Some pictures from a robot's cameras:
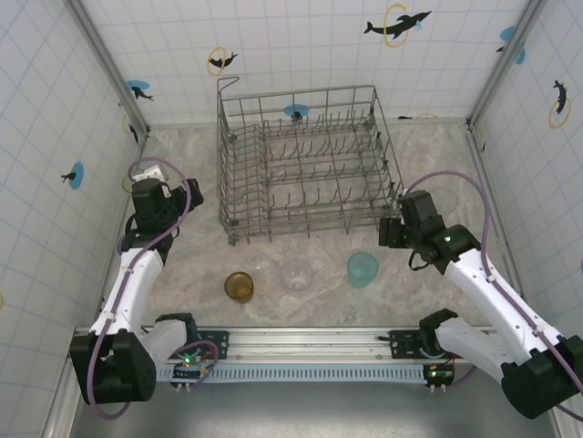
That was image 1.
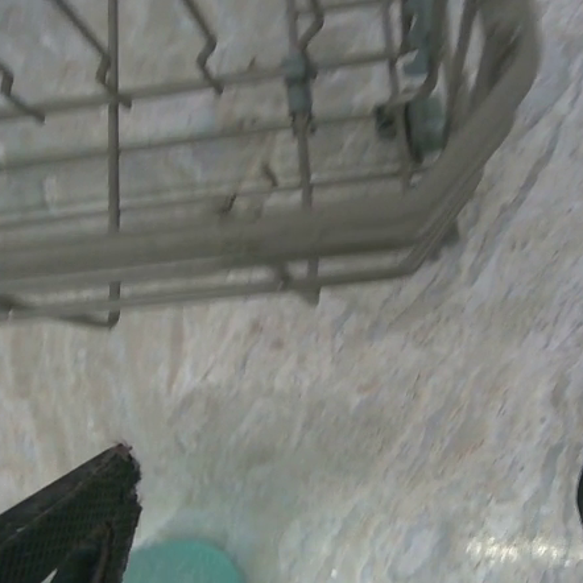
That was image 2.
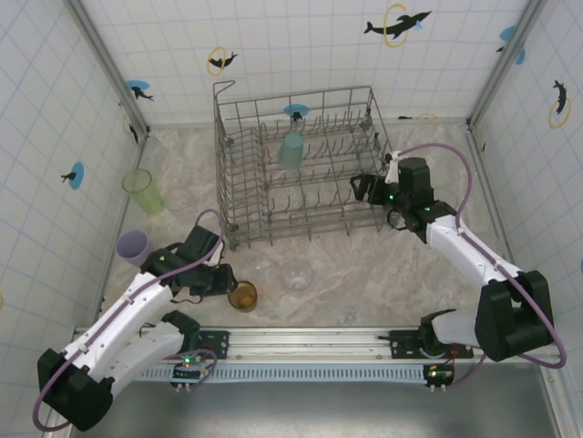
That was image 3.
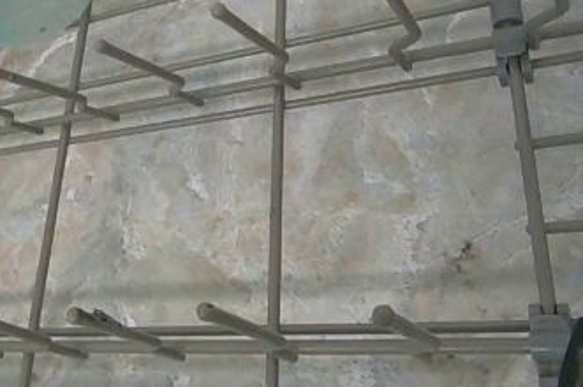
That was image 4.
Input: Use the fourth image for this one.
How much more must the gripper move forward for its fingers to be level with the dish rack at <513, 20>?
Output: 0.180 metres forward.
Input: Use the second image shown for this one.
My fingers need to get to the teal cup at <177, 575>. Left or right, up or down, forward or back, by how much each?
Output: 0.078 metres left, 0.141 metres down and 0.076 metres forward from the fingertips.
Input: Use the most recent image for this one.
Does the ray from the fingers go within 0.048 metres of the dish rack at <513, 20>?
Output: no
